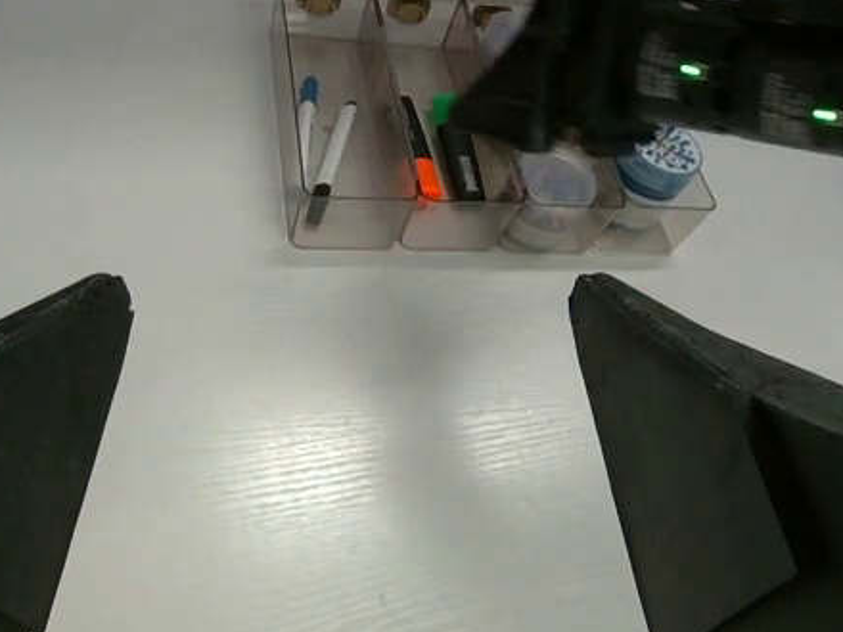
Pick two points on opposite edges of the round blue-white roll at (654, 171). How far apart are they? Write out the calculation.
Real size ~ 6.6 cm
Edges: (628, 190), (696, 143)
Apparent size = sqrt((696 - 628)**2 + (190 - 143)**2) = 83 px
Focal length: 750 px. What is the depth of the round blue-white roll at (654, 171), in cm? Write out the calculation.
Distance = focal length * real size / apparent size = 750 * 6.6 / 83 = 59.6 cm
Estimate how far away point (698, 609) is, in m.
0.094
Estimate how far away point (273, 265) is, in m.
0.503
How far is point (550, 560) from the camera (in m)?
0.427
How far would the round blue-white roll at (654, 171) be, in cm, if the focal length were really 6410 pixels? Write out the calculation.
Distance = focal length * real size / apparent size = 6410 * 6.6 / 83 = 509.7 cm
